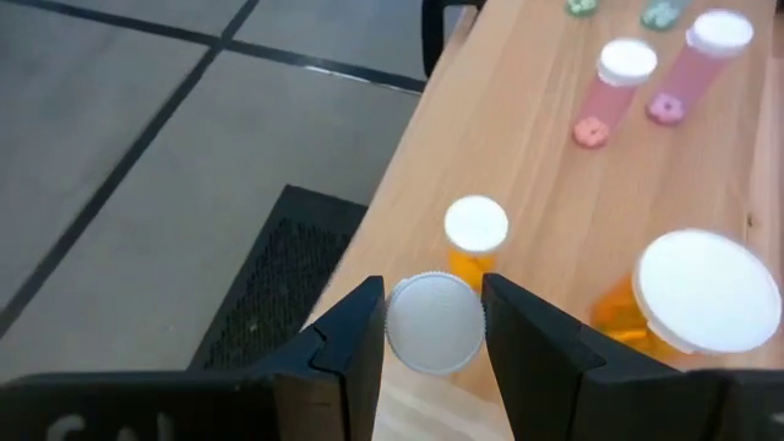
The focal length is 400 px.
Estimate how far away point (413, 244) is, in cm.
23.3
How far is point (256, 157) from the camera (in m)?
1.558
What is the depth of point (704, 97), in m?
0.256
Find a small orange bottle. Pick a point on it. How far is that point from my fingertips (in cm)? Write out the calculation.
Where the fingertips would meet: at (432, 293), depth ≈ 11.0 cm
Small orange bottle: at (474, 219), depth ≈ 16.9 cm
Forward = object depth - fingertip depth = 16.9 - 11.0 = 5.9 cm
Right of the fingertips ≈ 2.3 cm
Down from the fingertips ≈ -2.1 cm
Total distance = sqrt(forward^2 + right^2 + down^2) = sqrt(5.9^2 + 2.3^2 + (-2.1)^2) = 6.7 cm
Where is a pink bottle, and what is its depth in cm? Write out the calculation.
Position in the image: (627, 59)
Edges: (575, 140), (640, 41)
Size in pixels = sqrt((640 - 575)^2 + (140 - 41)^2) = 118 px
Actual size ≈ 6.4 cm
Distance from the camera = focal length * actual size / size in pixels = 400 * 6.4 / 118 = 21.7 cm
